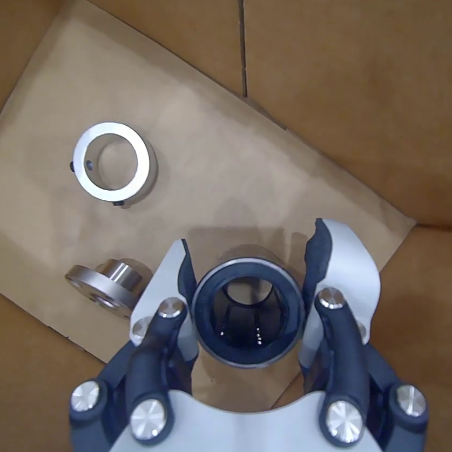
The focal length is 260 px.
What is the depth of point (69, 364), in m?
0.171
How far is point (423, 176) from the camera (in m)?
0.111
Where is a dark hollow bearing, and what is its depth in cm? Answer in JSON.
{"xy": [250, 332], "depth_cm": 11.9}
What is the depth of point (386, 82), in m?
0.079
